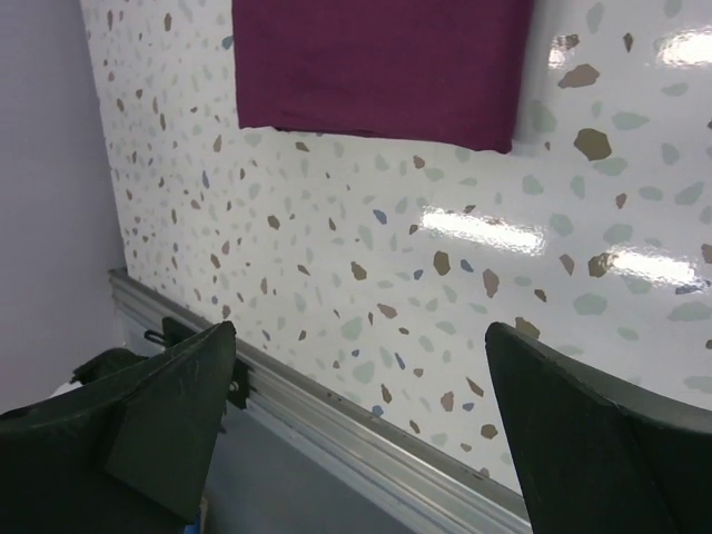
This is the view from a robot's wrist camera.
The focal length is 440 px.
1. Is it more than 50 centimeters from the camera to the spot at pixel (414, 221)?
Nope
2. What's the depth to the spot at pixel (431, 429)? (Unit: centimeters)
38.6 centimeters
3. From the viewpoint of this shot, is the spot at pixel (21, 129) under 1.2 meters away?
Yep
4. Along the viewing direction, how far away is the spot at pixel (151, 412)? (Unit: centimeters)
8.9 centimeters
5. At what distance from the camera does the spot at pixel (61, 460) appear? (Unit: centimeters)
6.3 centimeters
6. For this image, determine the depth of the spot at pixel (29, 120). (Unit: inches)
24.6 inches
